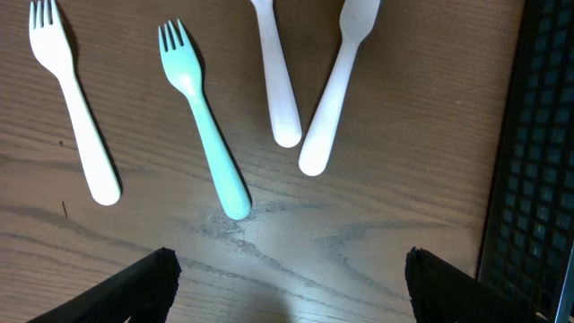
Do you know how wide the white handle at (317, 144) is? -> For the white handle at (317, 144), the width is 17 mm.
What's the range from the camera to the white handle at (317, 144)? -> The white handle at (317, 144) is at a depth of 226 mm.
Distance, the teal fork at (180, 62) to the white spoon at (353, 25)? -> A string stretched from the teal fork at (180, 62) to the white spoon at (353, 25) would measure 129 mm.
